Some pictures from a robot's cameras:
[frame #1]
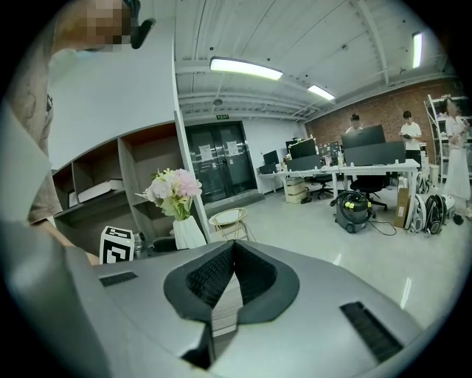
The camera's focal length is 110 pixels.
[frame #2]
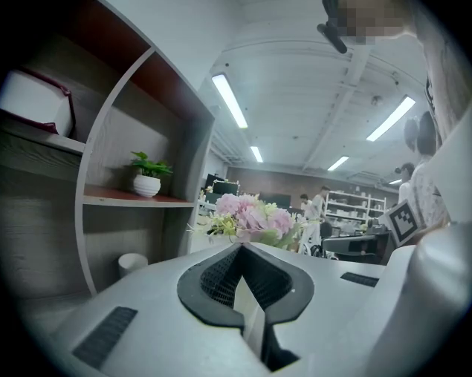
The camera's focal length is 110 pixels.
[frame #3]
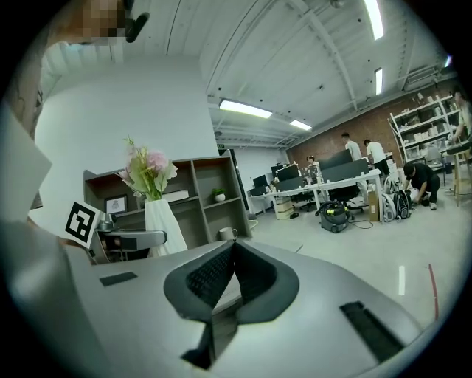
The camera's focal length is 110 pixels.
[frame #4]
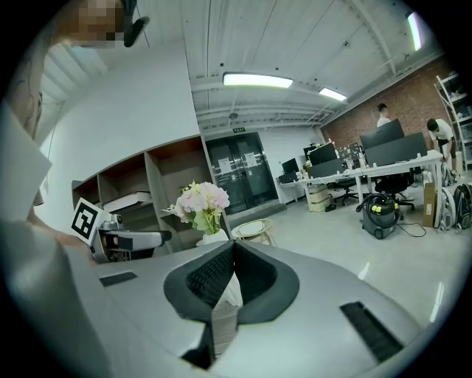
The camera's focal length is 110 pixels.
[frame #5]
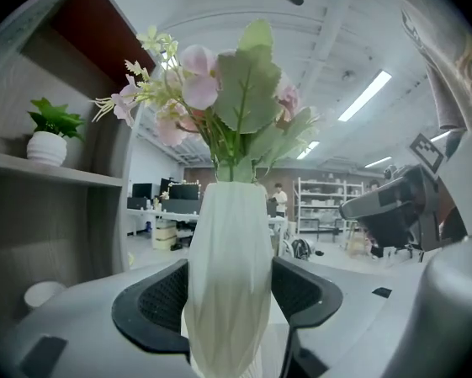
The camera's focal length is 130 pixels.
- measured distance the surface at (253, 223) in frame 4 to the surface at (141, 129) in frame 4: 127 cm
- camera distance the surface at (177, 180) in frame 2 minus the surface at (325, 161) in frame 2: -306 cm
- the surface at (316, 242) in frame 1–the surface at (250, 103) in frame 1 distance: 353 cm
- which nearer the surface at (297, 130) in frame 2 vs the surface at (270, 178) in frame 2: The surface at (297, 130) in frame 2
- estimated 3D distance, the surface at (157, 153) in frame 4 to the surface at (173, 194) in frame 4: 21 cm
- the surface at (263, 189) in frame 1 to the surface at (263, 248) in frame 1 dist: 378 cm
